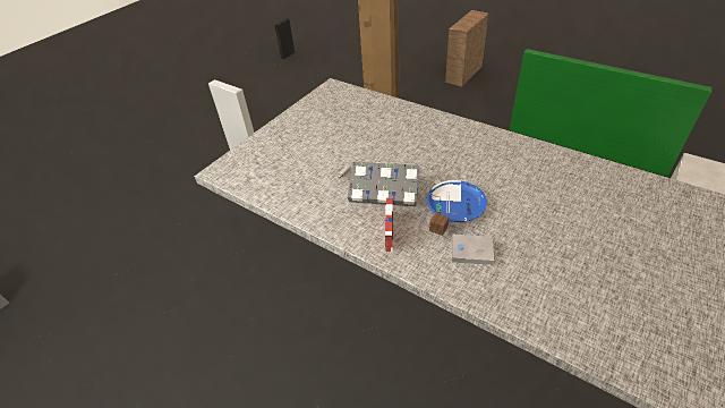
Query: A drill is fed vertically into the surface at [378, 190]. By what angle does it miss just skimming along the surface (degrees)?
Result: 68°.
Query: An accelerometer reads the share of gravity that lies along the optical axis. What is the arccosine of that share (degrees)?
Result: 46°.
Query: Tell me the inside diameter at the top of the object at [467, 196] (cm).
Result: 13cm.
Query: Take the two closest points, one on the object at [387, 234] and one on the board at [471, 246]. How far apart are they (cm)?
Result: 13cm.
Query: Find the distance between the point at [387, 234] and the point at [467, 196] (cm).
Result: 25cm.
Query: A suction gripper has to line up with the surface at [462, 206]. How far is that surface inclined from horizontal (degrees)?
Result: 0°.
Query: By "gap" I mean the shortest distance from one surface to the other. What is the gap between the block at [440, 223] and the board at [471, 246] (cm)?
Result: 2cm.
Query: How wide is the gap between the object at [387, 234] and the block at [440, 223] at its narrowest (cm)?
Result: 8cm.
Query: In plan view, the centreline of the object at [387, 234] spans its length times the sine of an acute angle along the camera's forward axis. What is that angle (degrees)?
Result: 86°.
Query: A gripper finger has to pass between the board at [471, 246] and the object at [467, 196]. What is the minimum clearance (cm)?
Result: 4cm.
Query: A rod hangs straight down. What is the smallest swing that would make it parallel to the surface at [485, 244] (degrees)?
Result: 89°.
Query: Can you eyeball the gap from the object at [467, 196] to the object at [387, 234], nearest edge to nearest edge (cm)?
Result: 8cm.
